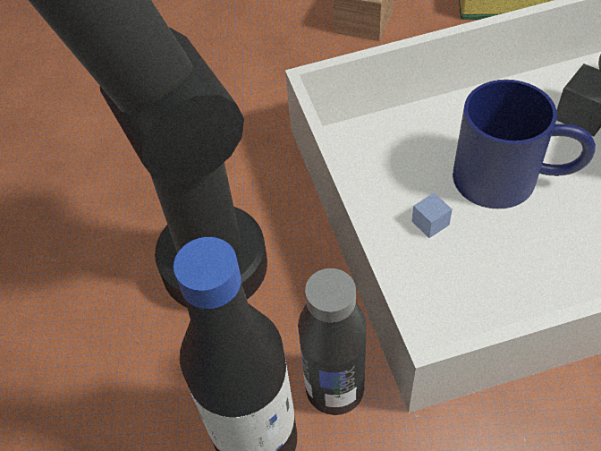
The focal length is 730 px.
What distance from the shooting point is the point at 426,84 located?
702 mm

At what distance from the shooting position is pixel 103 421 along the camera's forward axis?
0.543 m

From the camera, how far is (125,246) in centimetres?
63.7

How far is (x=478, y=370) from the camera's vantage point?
51.0cm

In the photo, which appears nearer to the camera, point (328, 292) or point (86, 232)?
point (328, 292)

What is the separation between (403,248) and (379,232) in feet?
0.084

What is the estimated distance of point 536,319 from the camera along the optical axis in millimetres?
491

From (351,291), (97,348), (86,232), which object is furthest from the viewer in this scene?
(86,232)

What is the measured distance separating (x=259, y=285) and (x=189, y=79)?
0.723 feet

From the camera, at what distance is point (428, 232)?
2.020 feet

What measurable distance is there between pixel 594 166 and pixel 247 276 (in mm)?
324

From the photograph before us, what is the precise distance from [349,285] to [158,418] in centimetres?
20.2

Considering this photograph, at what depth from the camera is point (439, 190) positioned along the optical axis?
0.651 metres

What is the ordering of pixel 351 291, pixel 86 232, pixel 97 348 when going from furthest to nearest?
pixel 86 232 → pixel 97 348 → pixel 351 291

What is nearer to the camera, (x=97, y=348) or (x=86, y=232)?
(x=97, y=348)

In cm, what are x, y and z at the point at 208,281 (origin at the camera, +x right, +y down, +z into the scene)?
(-4.2, 2.6, 33.8)

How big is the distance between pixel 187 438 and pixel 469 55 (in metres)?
0.424

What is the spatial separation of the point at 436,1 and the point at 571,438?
49.0 cm

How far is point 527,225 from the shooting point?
2.046 ft

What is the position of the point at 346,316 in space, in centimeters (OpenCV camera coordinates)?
(2.7, 5.4, 43.8)

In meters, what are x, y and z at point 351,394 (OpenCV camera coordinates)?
(0.036, 0.118, 0.515)

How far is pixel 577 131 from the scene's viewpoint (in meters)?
0.587
